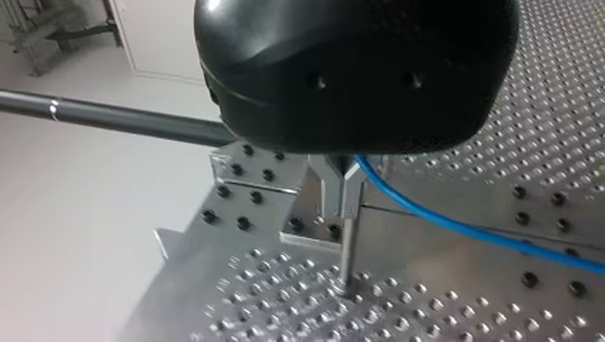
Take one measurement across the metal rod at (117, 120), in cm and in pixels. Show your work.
Physical span ~ 2.7 cm
Edges: (116, 129), (119, 107)
Apparent span = sqrt((119 - 116)**2 + (129 - 107)**2) = 22 px
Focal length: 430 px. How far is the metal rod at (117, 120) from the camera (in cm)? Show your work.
Distance from the camera = focal length * physical span / apparent span = 430 * 2.7 / 22 = 52.8 cm
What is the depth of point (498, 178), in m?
0.38
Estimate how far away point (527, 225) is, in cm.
34.4
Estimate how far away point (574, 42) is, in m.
0.58
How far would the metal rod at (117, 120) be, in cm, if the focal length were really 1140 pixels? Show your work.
Distance from the camera = focal length * physical span / apparent span = 1140 * 2.7 / 22 = 139.9 cm
